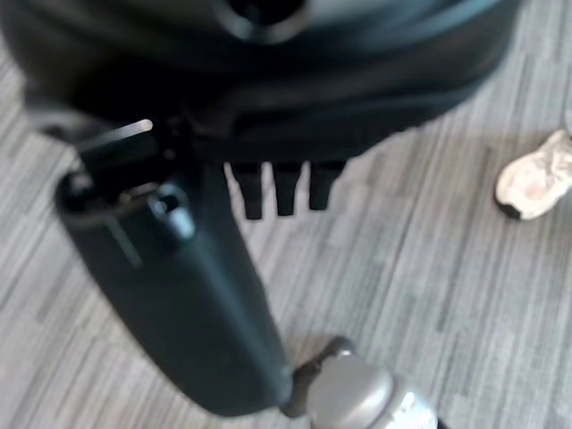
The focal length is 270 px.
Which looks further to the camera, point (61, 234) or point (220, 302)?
point (61, 234)

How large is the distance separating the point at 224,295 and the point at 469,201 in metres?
0.697

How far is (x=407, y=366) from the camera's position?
0.547 meters

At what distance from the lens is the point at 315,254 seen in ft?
2.028

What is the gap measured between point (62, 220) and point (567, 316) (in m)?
0.813

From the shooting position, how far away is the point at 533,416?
1.670ft

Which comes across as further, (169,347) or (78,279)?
(78,279)

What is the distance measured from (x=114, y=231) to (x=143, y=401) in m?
0.704

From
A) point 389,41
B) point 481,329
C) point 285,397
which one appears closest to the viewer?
point 389,41

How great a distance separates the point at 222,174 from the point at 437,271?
62.4cm

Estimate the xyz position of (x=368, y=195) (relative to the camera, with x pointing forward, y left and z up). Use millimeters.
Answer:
(641, -198, 66)

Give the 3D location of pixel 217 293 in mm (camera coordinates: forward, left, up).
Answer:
(71, 18, -18)

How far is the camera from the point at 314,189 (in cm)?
11.0

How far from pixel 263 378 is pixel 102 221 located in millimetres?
78

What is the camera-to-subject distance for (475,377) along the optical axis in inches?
21.03

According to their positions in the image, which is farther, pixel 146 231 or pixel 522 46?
pixel 522 46

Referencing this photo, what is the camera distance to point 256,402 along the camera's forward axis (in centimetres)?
10.5

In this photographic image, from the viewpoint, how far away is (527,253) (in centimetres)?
57.7

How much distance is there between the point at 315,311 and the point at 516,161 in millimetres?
559

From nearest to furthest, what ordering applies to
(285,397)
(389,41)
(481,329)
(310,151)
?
1. (389,41)
2. (310,151)
3. (285,397)
4. (481,329)

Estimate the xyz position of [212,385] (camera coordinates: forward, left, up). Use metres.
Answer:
(0.087, 0.023, -0.052)

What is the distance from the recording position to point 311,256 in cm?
61.8

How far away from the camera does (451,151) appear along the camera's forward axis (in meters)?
0.647
